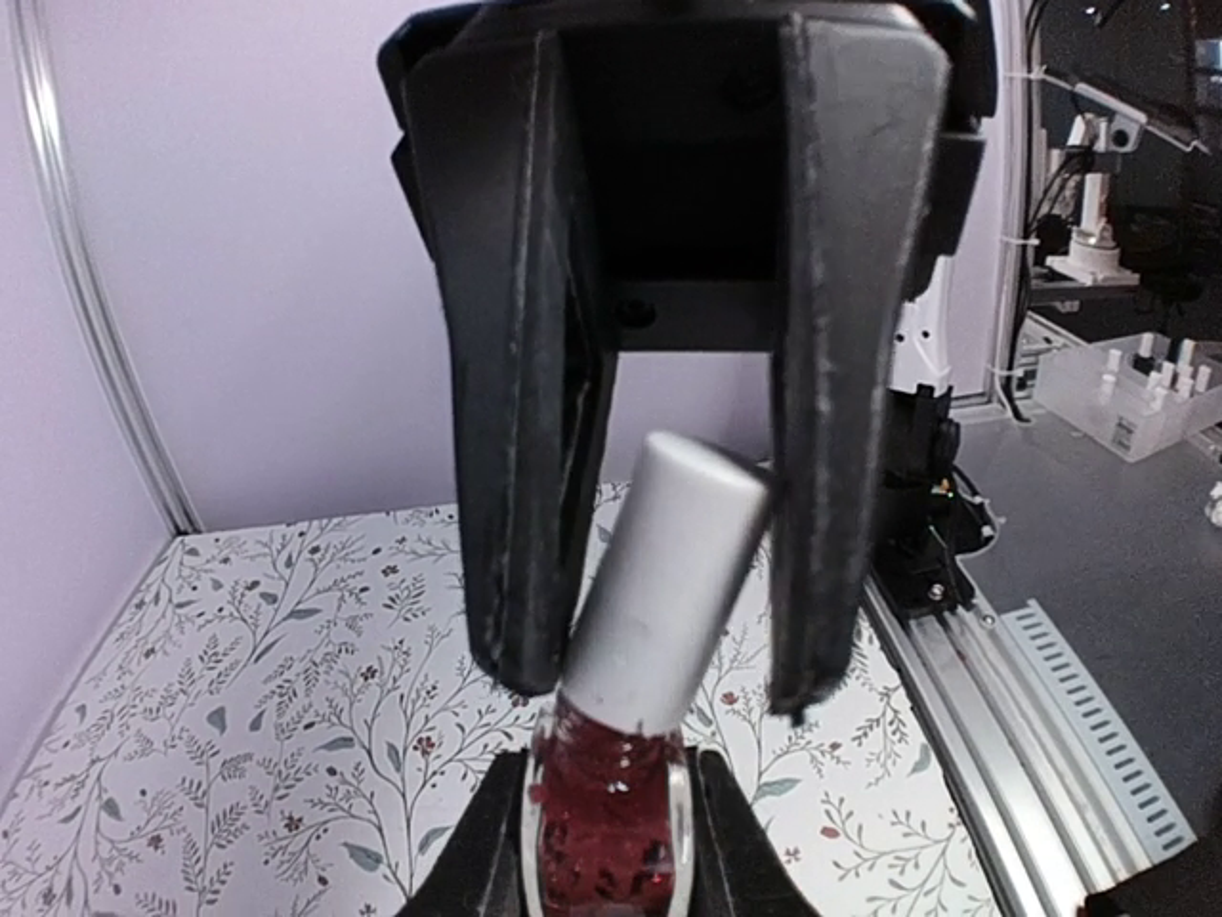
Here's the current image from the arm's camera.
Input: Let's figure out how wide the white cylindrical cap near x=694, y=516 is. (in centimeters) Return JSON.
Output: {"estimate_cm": 1.5}
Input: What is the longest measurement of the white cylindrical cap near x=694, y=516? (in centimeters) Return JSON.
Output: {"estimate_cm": 3.2}
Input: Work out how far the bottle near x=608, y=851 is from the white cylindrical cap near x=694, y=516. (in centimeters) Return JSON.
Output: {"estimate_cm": 4.0}
